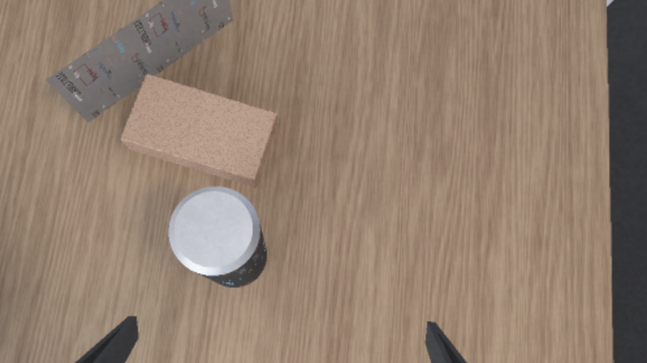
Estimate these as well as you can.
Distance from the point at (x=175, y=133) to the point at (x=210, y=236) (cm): 15.6 cm
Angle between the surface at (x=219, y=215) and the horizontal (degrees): 0 degrees
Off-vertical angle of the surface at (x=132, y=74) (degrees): 0 degrees
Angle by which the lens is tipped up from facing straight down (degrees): 16 degrees
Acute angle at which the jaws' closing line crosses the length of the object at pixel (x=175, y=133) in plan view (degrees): 15 degrees
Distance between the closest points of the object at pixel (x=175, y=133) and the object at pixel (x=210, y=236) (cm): 3.5 cm
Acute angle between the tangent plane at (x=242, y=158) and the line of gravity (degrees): 90 degrees
